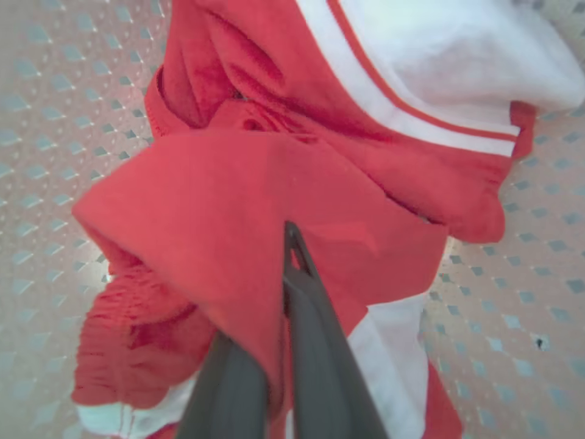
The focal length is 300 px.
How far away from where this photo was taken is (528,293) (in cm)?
12.0

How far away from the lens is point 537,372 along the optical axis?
10.4 centimetres

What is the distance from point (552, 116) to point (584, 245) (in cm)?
6.6

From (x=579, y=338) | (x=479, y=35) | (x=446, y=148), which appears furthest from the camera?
(x=446, y=148)

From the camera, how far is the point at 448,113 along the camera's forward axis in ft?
0.460

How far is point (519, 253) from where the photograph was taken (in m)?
0.130

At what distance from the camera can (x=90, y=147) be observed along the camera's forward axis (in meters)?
0.154

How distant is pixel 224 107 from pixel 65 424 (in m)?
0.156

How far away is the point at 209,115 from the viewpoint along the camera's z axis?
6.41 inches

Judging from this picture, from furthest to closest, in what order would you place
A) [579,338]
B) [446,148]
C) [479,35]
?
[446,148] → [479,35] → [579,338]

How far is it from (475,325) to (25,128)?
213mm

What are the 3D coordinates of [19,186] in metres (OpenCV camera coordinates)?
(-0.120, -0.014, 0.125)

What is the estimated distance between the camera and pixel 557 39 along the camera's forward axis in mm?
125

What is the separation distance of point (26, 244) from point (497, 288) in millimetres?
216

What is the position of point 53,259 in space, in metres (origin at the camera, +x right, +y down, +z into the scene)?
(-0.121, 0.020, 0.147)

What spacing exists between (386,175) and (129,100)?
146 mm

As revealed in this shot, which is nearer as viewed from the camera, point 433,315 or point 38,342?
point 38,342

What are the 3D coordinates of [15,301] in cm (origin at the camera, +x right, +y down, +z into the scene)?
(-12.2, 3.6, 12.5)

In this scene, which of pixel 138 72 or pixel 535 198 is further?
pixel 138 72

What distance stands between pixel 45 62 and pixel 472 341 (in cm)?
21.6

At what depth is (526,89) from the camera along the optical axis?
12.7 centimetres

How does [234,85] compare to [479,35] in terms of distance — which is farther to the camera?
[234,85]

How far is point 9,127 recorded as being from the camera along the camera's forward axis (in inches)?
4.38
